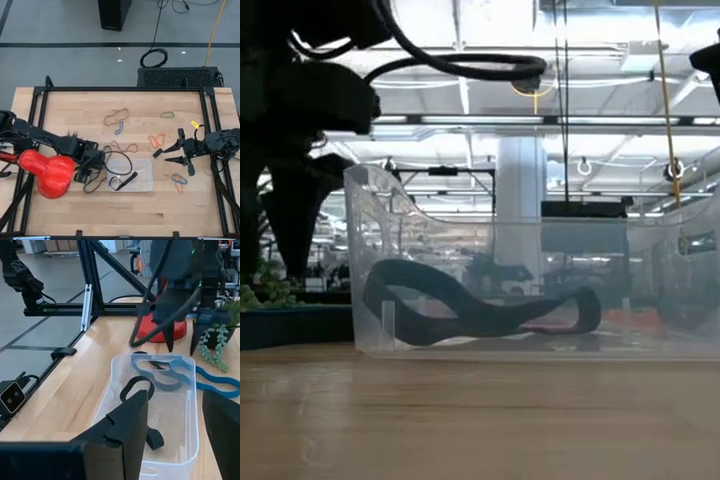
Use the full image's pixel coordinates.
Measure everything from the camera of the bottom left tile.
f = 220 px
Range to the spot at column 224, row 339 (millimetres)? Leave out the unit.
437
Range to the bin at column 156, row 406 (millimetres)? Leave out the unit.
373
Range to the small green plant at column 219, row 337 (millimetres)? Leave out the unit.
437
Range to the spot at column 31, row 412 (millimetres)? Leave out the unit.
410
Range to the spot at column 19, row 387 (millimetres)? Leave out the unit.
420
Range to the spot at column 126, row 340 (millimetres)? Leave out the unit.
584
